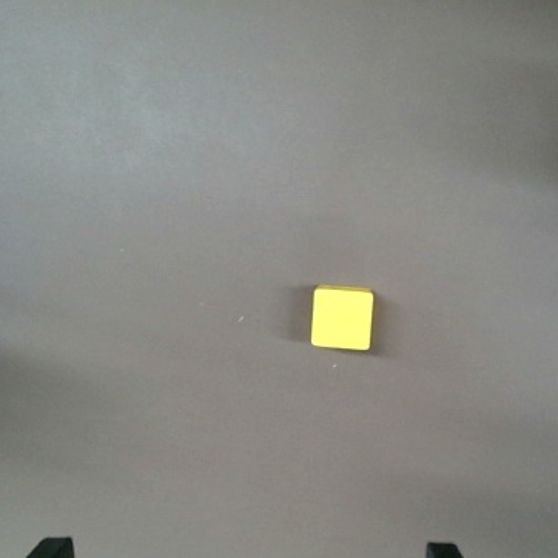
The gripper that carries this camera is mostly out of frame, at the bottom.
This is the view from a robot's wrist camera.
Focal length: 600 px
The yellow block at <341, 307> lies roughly 14.1 in from the fingertips.
